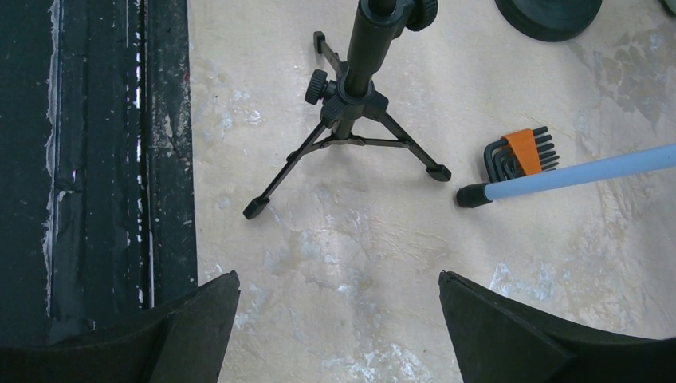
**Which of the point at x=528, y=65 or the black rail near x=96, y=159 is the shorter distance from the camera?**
the black rail near x=96, y=159

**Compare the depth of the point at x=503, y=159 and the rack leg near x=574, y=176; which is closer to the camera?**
the rack leg near x=574, y=176

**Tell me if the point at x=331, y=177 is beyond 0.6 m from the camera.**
no

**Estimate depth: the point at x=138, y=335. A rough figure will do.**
0.07 m

